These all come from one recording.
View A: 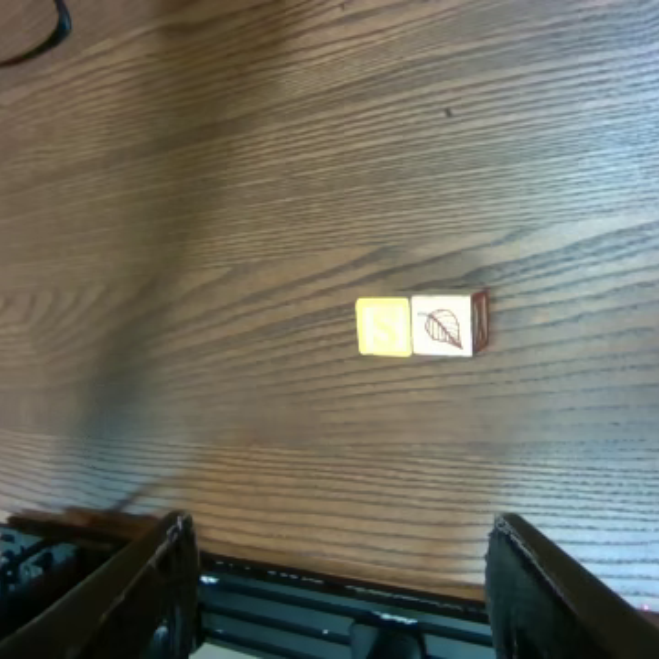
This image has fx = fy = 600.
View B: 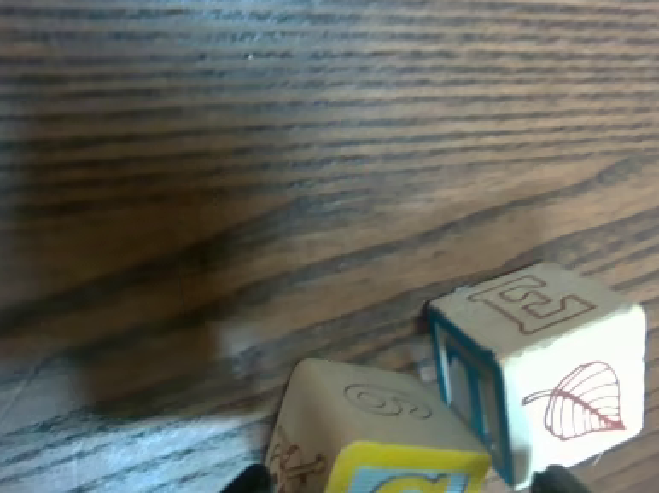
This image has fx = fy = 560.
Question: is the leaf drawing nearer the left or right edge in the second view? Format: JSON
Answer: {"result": "right"}

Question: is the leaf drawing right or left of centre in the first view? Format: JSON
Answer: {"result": "right"}

